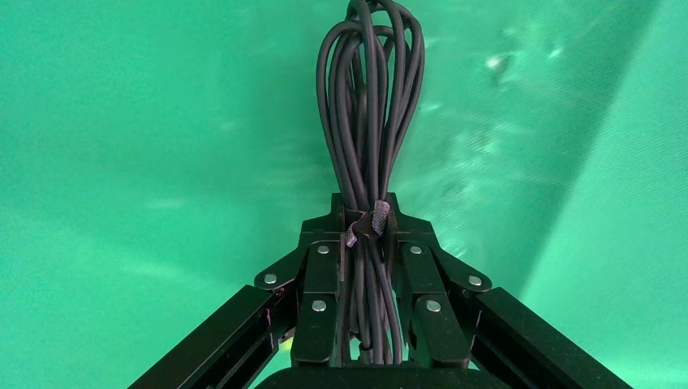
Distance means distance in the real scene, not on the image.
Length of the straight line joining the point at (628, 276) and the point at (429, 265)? 14 cm
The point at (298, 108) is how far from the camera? 17 cm
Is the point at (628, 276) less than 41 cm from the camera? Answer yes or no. yes
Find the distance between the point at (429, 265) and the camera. 11 cm
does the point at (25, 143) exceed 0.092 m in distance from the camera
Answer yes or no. yes
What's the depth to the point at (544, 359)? 8 cm
